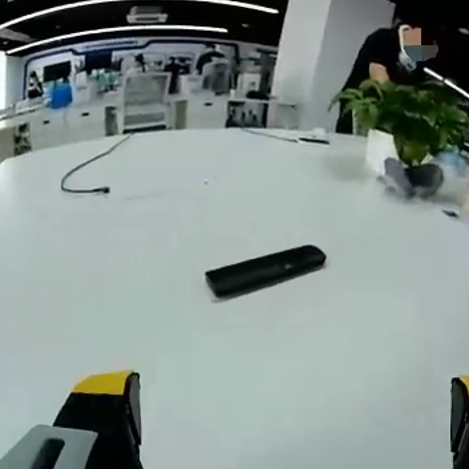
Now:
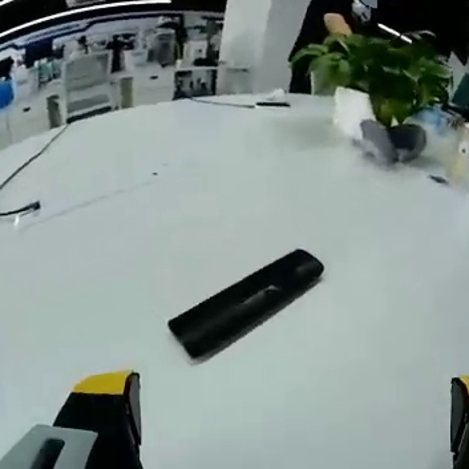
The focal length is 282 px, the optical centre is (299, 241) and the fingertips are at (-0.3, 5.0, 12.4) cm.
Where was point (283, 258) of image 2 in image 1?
[298, 248]
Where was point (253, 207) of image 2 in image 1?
[282, 215]
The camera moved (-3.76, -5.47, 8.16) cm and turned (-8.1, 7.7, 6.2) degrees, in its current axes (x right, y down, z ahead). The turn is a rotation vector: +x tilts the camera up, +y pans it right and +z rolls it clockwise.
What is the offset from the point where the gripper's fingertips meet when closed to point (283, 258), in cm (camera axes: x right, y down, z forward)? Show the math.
Match in image 1: (298, 248)
Lens distortion: small
With the camera's turn undone = (298, 248) rotated by (8.1, -7.7, -6.2) degrees = (258, 210)
Shift in y = 210 − 258 = -48 px
Pixels from centre = 210 − 241 = -31 px
Depth = (focal length × move down − pixels from centre × move ahead) ÷ shift = (282 × (-5.47) − (-31) × 8.16) ÷ (-48) = (-1542.54 − (-252.96)) ÷ (-48) = -1289.58 ÷ (-48) = 26.9 cm
Right of the camera = (x − centre x) × depth ÷ focal length = (283 − 299) × 26.9 ÷ 282 = -1.5 cm
Down from the camera = (y − centre y) × depth ÷ focal length = (258 − 241) × 26.9 ÷ 282 = 1.6 cm
From the fingertips = (right, down, depth) − fingertips = (-1.5, 1.6, 26.9) − (-0.3, 5.0, 12.4) = (-1.2, -3.4, 14.5) cm
Between the fingers? no
